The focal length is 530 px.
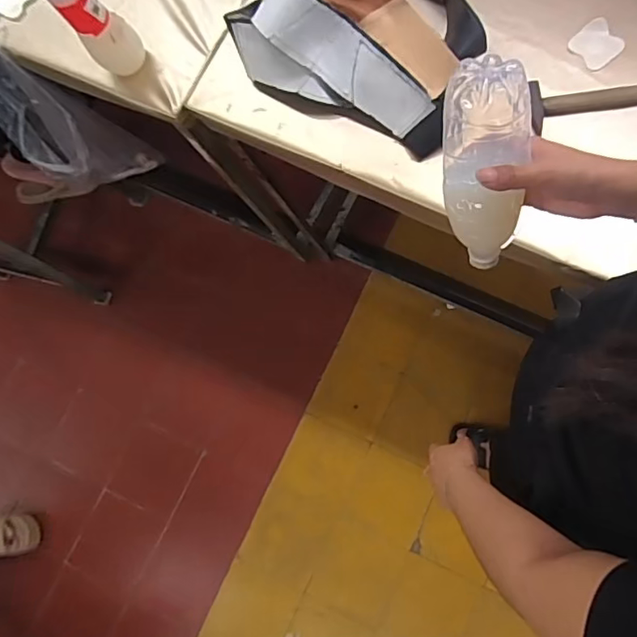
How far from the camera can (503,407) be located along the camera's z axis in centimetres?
131.0

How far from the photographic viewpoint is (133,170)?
1.297 metres

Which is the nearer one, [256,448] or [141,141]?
[141,141]

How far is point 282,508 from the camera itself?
54.64 inches

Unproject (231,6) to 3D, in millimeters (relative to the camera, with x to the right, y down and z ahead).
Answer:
(-120, -477, 854)

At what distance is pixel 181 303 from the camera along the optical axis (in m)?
1.588

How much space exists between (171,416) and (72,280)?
444mm

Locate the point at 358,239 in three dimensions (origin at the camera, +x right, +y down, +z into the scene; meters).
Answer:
(0.124, -0.217, 1.453)

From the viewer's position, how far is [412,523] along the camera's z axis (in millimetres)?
1322

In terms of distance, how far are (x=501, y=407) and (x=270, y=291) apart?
28.36 inches

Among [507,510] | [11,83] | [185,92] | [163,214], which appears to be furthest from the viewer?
[163,214]

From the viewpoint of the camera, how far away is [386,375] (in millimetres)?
1383

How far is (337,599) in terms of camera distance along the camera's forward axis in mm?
1322

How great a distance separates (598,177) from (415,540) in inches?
44.74

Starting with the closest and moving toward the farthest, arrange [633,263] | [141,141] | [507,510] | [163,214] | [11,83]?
[507,510]
[633,263]
[11,83]
[141,141]
[163,214]

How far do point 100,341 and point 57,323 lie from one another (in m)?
0.119

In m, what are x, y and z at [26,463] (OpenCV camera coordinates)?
(-0.738, 0.382, 1.597)

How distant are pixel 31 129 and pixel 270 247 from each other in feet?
1.915

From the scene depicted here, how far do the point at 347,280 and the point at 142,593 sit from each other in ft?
3.089

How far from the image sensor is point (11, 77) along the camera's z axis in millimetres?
1004

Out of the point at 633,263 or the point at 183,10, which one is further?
the point at 183,10

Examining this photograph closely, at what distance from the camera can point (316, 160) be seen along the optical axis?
782 millimetres

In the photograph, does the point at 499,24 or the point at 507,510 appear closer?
the point at 507,510
